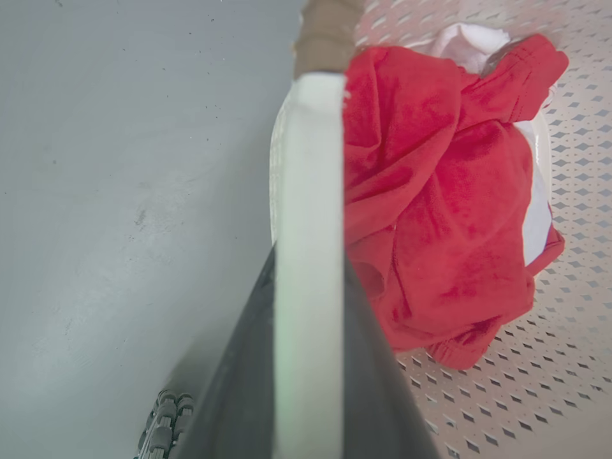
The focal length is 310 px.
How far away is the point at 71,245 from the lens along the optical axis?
37.8cm

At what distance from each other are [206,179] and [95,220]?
141mm

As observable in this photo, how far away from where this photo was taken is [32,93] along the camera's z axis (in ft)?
1.14

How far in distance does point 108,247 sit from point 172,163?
12.9cm

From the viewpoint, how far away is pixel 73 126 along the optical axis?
0.36m

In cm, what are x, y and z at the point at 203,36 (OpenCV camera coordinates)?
(-12.9, -24.3, 38.4)

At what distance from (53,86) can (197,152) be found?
17.4 centimetres

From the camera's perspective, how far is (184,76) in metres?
0.38

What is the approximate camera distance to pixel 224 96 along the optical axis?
392 millimetres

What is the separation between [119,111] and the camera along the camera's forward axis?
1.227 feet

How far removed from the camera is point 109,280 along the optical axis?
0.39 meters

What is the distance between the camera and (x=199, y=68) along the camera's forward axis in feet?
1.26

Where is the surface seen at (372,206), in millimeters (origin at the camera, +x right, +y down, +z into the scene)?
(37, -13, 172)

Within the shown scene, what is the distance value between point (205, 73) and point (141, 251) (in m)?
0.24

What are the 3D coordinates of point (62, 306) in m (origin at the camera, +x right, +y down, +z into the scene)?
(-0.297, 0.094, 0.383)

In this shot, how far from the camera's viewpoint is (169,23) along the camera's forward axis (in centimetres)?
37.8

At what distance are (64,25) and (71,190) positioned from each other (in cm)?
19.5

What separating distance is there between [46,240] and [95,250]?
2.11 inches
